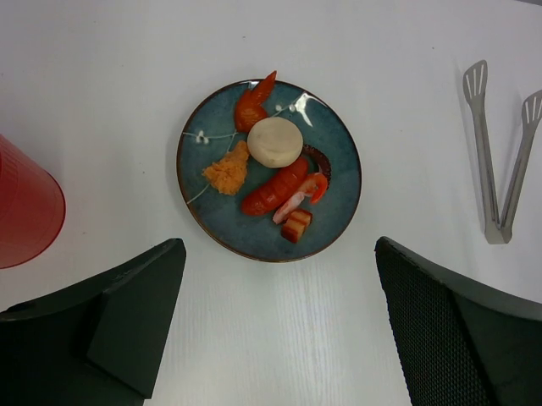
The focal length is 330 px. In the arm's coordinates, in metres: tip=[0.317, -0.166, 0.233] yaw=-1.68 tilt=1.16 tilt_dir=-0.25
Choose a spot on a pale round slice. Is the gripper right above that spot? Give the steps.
Pale round slice: at (273, 141)
Spot straight below the gripper: (219, 273)
Gap right in the picture ≈ 0.044 m
Gap up in the picture ≈ 0.132 m
Picture right, in the arm's axes = (cos(yaw), sin(yaw)) = (cos(-1.68), sin(-1.68)) = (-0.109, -0.994)
Picture up, in the arm's axes = (-sin(yaw), cos(yaw)) = (0.994, -0.109)
Move = gap right · picture right + gap up · picture up = 0.044 · (-0.109, -0.994) + 0.132 · (0.994, -0.109) = (0.126, -0.058) m
New position = tip + move = (0.317, -0.166) + (0.126, -0.058) = (0.443, -0.224) m
Length of the move = √(0.126² + (-0.058)²) = 0.139 m
Lined up (within 0.02 m)? 0.139 ≥ 0.02, so no
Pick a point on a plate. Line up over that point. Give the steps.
Plate: at (246, 229)
Spot straight below the gripper: (219, 273)
Gap right in the picture ≈ 0.024 m
Gap up in the picture ≈ 0.045 m
Picture right, in the arm's axes = (cos(yaw), sin(yaw)) = (cos(-1.68), sin(-1.68)) = (-0.109, -0.994)
Picture up, in the arm's axes = (-sin(yaw), cos(yaw)) = (0.994, -0.109)
Move = gap right · picture right + gap up · picture up = 0.024 · (-0.109, -0.994) + 0.045 · (0.994, -0.109) = (0.042, -0.029) m
New position = tip + move = (0.317, -0.166) + (0.042, -0.029) = (0.359, -0.195) m
Length of the move = √(0.042² + (-0.029)²) = 0.051 m
Lined up already (within 0.02 m)? 0.051 ≥ 0.02, so no
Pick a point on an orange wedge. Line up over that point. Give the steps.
Orange wedge: at (254, 101)
Spot straight below the gripper: (219, 273)
Gap right in the picture ≈ 0.027 m
Gap up in the picture ≈ 0.188 m
Picture right, in the arm's axes = (cos(yaw), sin(yaw)) = (cos(-1.68), sin(-1.68)) = (-0.109, -0.994)
Picture up, in the arm's axes = (-sin(yaw), cos(yaw)) = (0.994, -0.109)
Move = gap right · picture right + gap up · picture up = 0.027 · (-0.109, -0.994) + 0.188 · (0.994, -0.109) = (0.184, -0.047) m
New position = tip + move = (0.317, -0.166) + (0.184, -0.047) = (0.501, -0.213) m
Length of the move = √(0.184² + (-0.047)²) = 0.190 m
Lined up already (within 0.02 m)? 0.190 ≥ 0.02, so no
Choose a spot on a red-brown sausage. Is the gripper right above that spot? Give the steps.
Red-brown sausage: at (275, 191)
Spot straight below the gripper: (219, 273)
Gap right in the picture ≈ 0.051 m
Gap up in the picture ≈ 0.083 m
Picture right, in the arm's axes = (cos(yaw), sin(yaw)) = (cos(-1.68), sin(-1.68)) = (-0.109, -0.994)
Picture up, in the arm's axes = (-sin(yaw), cos(yaw)) = (0.994, -0.109)
Move = gap right · picture right + gap up · picture up = 0.051 · (-0.109, -0.994) + 0.083 · (0.994, -0.109) = (0.077, -0.060) m
New position = tip + move = (0.317, -0.166) + (0.077, -0.060) = (0.394, -0.226) m
Length of the move = √(0.077² + (-0.060)²) = 0.098 m
Lined up (within 0.02 m)? 0.098 ≥ 0.02, so no
